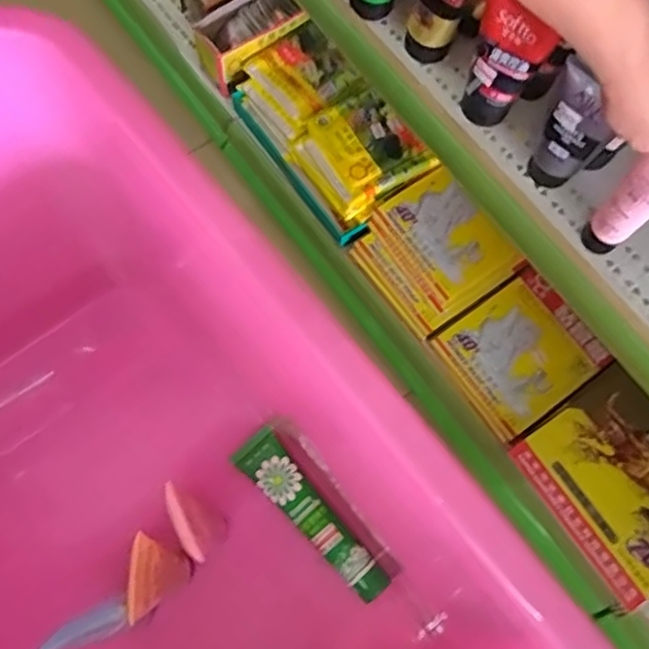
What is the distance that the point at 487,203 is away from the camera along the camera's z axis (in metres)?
0.636

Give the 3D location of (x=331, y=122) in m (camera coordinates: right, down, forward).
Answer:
(0.010, -0.297, 0.949)

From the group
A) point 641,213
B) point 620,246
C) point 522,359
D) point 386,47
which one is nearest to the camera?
point 641,213

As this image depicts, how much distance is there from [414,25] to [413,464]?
499 millimetres

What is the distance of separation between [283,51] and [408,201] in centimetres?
30.8

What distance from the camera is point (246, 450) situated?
0.552 m

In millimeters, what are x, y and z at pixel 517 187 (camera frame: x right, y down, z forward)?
(184, -131, 618)

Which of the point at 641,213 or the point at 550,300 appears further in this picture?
the point at 550,300

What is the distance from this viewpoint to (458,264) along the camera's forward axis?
0.923m

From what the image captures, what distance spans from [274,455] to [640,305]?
356 millimetres

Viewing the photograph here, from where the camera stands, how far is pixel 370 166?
0.928m

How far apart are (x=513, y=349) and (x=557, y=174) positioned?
1.136 ft

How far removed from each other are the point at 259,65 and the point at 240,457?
67.3 centimetres

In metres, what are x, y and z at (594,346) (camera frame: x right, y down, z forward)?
(0.375, 0.031, 0.897)

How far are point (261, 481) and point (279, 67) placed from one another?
690 mm

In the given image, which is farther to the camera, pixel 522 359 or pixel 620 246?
pixel 522 359

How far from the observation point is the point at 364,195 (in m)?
0.924

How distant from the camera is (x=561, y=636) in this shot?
257 mm

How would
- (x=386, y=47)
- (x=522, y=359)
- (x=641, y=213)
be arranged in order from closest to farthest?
(x=641, y=213)
(x=386, y=47)
(x=522, y=359)

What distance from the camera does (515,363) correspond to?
0.884m

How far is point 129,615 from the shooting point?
38.6 cm

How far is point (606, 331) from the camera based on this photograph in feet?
1.955

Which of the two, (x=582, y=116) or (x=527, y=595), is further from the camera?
(x=582, y=116)
